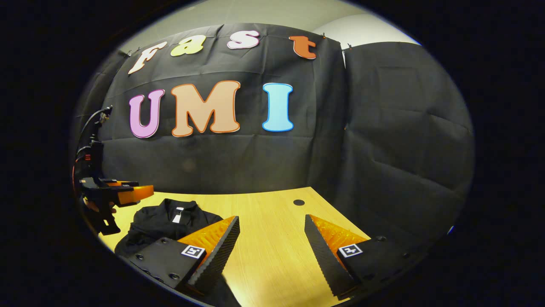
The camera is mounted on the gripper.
* **farthest of the spot at (233, 255) and the spot at (149, 177):** spot at (149, 177)
* **farthest of the spot at (271, 266) and the spot at (264, 175):** spot at (264, 175)
* **farthest of the spot at (262, 257) and the spot at (165, 181):** spot at (165, 181)
* **camera-to-spot at (207, 126) distance (inches):** 25
* **the spot at (271, 266) to the spot at (165, 181) dist (inches):** 29
* **measured distance the spot at (207, 126) to the spot at (149, 177) (inches):** 20
